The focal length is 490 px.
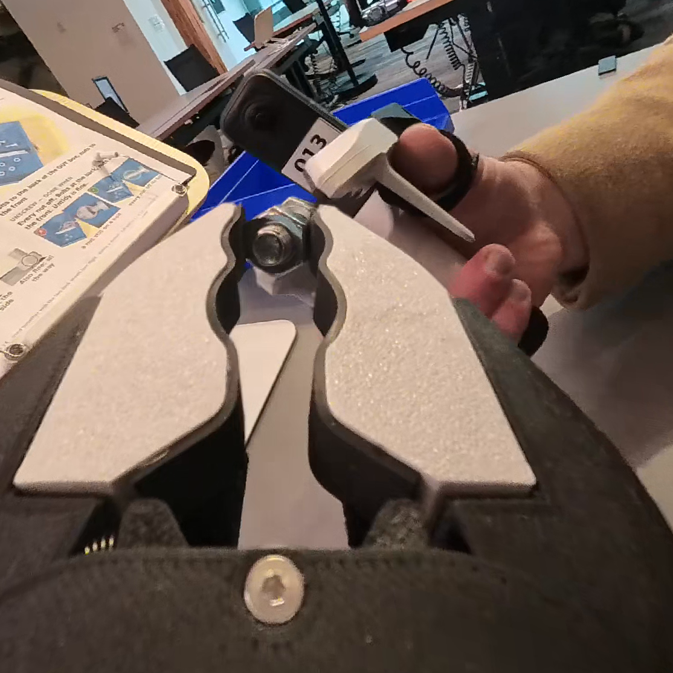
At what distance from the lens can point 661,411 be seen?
0.970 feet

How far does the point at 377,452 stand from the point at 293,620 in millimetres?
24

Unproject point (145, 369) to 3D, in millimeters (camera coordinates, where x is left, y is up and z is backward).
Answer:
(31, -5, -77)

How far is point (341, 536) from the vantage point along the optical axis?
1.049 ft

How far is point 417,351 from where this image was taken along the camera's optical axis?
86 millimetres

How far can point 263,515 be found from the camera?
352 mm

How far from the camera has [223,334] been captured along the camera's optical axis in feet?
0.280

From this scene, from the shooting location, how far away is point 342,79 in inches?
169.02

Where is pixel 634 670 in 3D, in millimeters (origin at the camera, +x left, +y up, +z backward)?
(-26, -29, -54)

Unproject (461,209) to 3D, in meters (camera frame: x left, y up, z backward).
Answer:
(-0.058, 0.063, -0.233)

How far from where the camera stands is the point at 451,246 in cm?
22.5

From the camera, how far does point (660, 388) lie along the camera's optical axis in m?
0.304

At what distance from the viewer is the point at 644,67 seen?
0.310m
